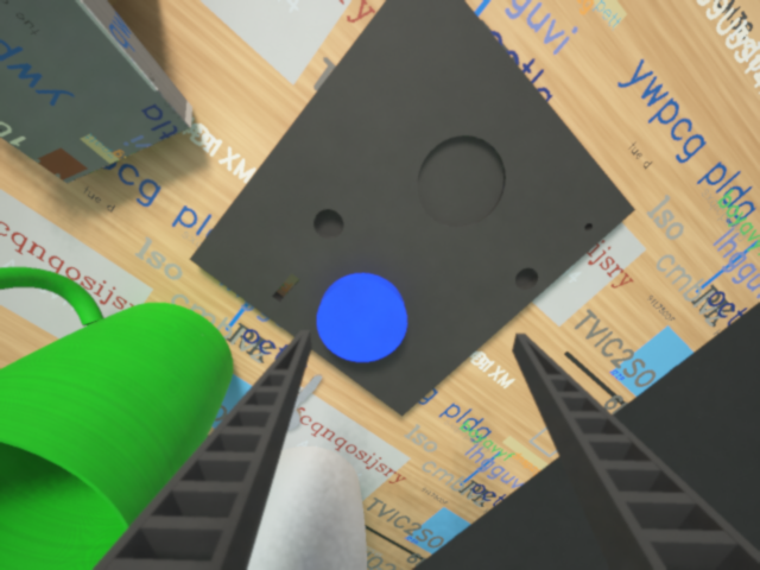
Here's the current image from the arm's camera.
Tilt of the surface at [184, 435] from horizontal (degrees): 88
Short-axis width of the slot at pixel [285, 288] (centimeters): 0.6
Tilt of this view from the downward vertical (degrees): 20
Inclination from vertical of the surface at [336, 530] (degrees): 3
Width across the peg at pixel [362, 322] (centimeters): 5.3
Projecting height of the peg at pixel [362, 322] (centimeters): 1.3
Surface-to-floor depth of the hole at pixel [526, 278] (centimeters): 0.7
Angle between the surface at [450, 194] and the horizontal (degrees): 0
